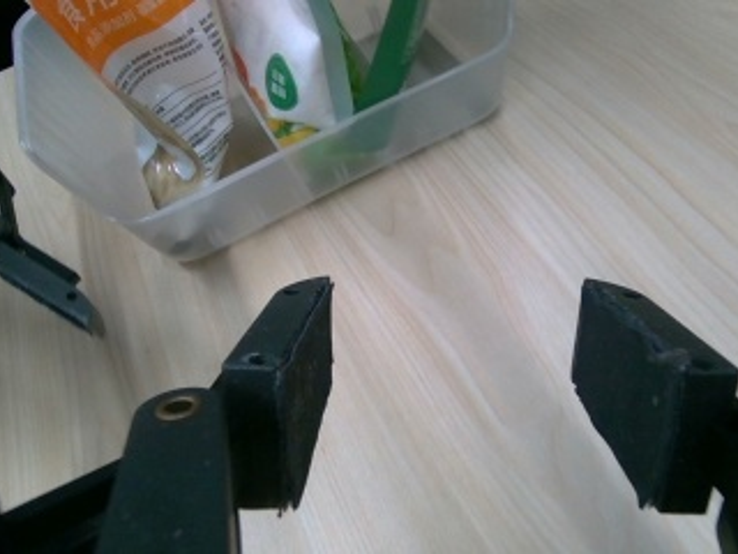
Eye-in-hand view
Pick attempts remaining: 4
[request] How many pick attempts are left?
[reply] There are 4 pick attempts left.
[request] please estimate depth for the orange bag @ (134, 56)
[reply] That's 234 mm.
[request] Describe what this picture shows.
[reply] A black gripper is open above a light wooden surface, with a translucent plastic box of colourful packets behind it.
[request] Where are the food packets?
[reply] In the clear plastic container
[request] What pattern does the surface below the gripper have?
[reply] Pale wood grain
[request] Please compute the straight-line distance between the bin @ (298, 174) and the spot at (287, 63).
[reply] I get 53 mm.
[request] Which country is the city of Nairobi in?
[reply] Nairobi is in Kenya.
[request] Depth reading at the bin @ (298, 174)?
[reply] Somewhere near 262 mm.
